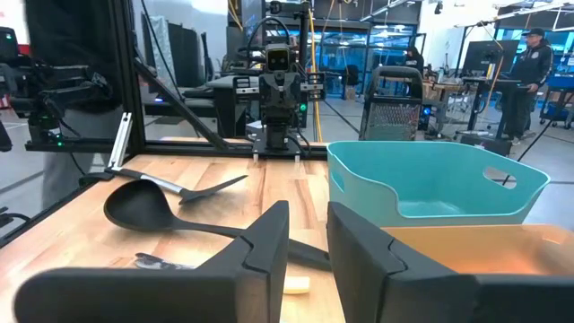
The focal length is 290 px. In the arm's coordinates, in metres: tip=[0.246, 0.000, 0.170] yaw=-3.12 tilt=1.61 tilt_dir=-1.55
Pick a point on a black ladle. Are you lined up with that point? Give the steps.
Black ladle: at (136, 206)
Spot straight below the gripper: below the image
Offset right in the image ≈ -0.218 m
Offset up in the image ≈ 0.281 m
Image right, in the arm's axes = (cos(yaw), sin(yaw)) = (cos(-3.12), sin(-3.12)) = (-1.000, -0.022)
Image up, in the arm's axes = (-sin(yaw), cos(yaw)) = (0.022, -1.000)
Move = offset right × image right + offset up × image up = -0.218 × (-1.000, -0.022) + 0.281 × (0.022, -1.000) = (0.224, -0.276) m
New position = tip + move = (0.246, 0.000) + (0.224, -0.276) = (0.470, -0.276) m
Length of the move = √(0.224² + (-0.276)²) = 0.355 m
Lined up (within 0.02 m)? 0.355 ≥ 0.02, so no
